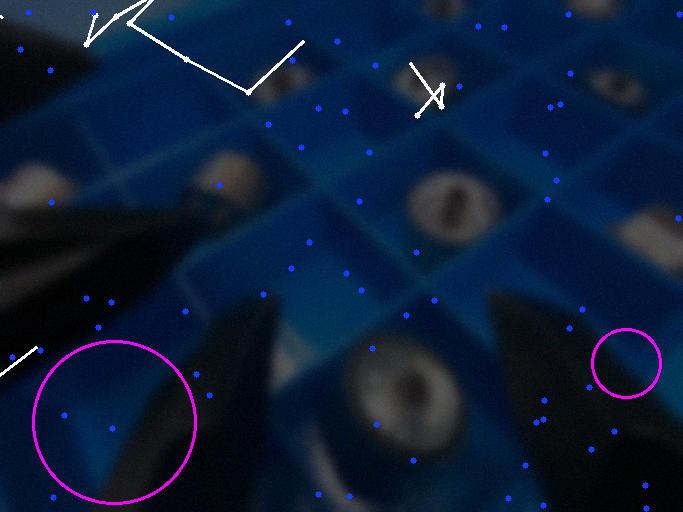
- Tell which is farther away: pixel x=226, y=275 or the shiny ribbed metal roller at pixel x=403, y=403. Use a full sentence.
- Between the shiny ribbed metal roller at pixel x=403, y=403 and pixel x=226, y=275, the one that lies farther from the camera is pixel x=226, y=275.
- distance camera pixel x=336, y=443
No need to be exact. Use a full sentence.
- The camera's distance to pixel x=336, y=443 comes out to 11 cm.
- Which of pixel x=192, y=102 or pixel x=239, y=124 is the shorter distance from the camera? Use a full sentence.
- Depth-wise, of pixel x=192, y=102 and pixel x=239, y=124, the nearer is pixel x=239, y=124.
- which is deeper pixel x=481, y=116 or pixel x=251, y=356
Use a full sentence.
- In terms of distance to the camera, between pixel x=481, y=116 and pixel x=251, y=356 the larger belongs to pixel x=481, y=116.
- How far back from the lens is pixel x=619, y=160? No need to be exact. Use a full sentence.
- The camera is separated from pixel x=619, y=160 by 17 cm.
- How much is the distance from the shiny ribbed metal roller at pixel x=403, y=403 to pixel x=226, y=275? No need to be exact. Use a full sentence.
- The direct distance between the shiny ribbed metal roller at pixel x=403, y=403 and pixel x=226, y=275 works out to 7 cm.
